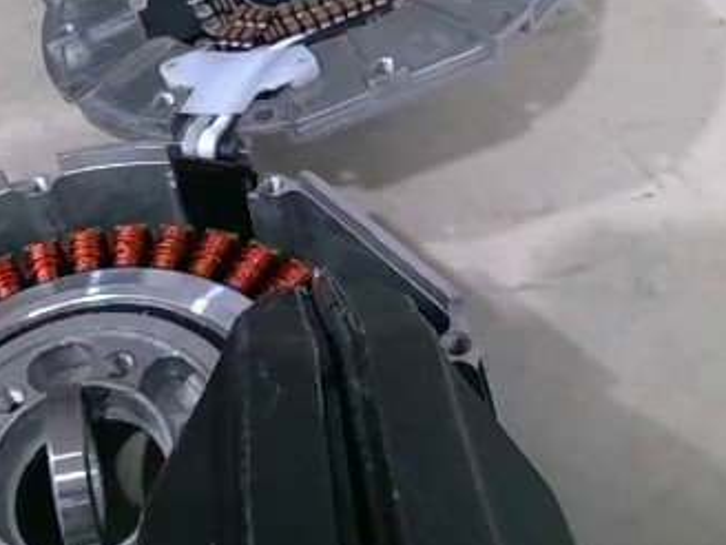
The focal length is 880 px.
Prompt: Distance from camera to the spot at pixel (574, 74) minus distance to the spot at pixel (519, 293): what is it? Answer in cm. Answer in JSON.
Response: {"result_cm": 2.8}

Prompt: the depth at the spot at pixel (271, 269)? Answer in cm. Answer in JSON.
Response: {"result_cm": 11.8}

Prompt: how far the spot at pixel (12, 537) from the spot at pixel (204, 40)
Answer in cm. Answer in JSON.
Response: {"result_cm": 8.3}

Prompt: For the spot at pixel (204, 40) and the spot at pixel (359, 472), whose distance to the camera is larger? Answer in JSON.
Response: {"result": "spot at pixel (204, 40)"}

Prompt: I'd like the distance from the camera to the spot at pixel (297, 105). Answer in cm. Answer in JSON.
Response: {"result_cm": 12.0}

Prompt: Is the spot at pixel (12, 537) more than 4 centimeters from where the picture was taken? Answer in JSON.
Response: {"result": true}

